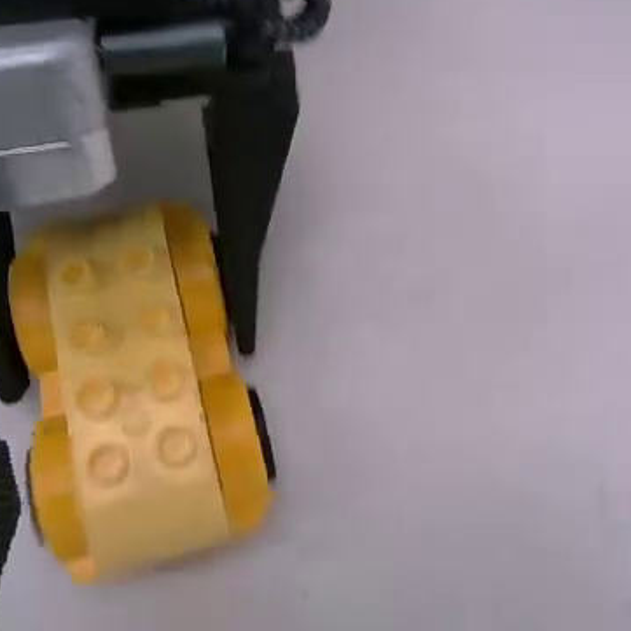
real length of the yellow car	3 inches
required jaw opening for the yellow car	2 inches
